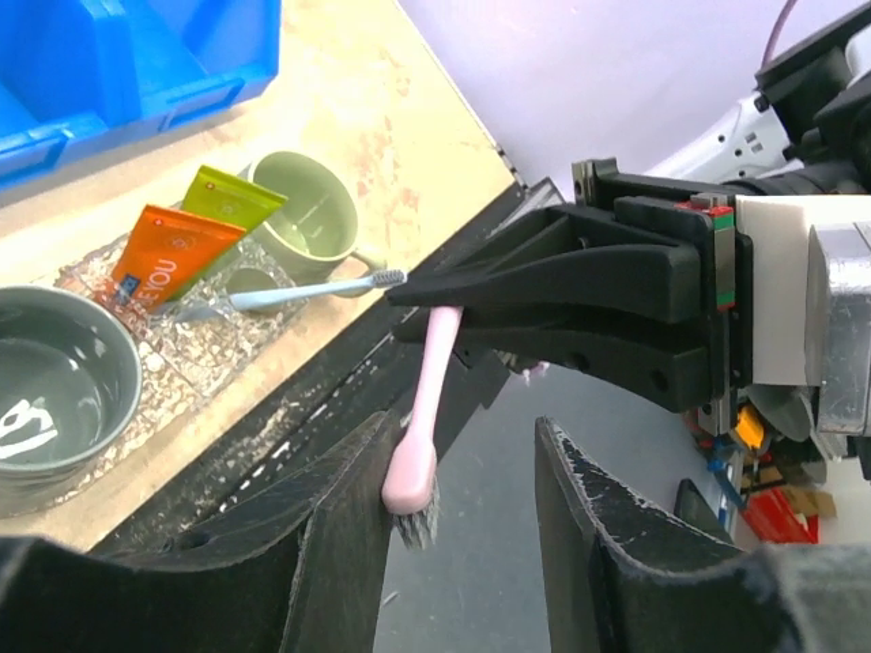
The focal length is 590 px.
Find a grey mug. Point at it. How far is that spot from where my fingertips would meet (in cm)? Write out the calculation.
Where the fingertips would meet: pixel (467, 426), depth ≈ 14.8 cm
Grey mug: pixel (25, 357), depth ≈ 32.8 cm
Ahead = object depth - fingertip depth = 32.8 - 14.8 = 18.0 cm
Right of the fingertips ≈ -25.9 cm
Down from the fingertips ≈ -0.9 cm
Straight-line distance = sqrt(ahead^2 + right^2 + down^2) = sqrt(18.0^2 + (-25.9)^2 + (-0.9)^2) = 31.6 cm
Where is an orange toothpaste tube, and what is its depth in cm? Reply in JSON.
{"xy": [177, 241], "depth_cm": 29.3}
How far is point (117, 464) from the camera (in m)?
0.356
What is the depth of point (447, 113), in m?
0.761
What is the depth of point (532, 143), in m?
0.857
